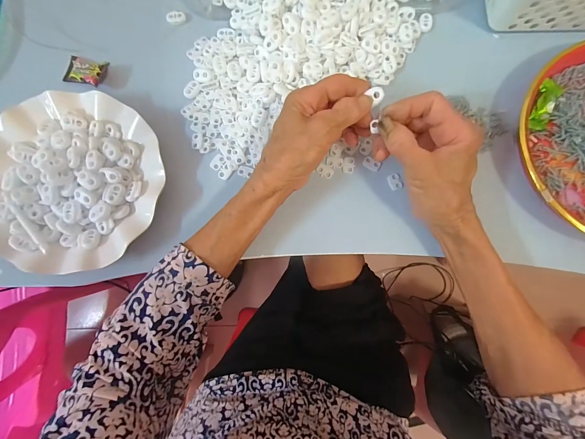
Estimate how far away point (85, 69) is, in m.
0.302
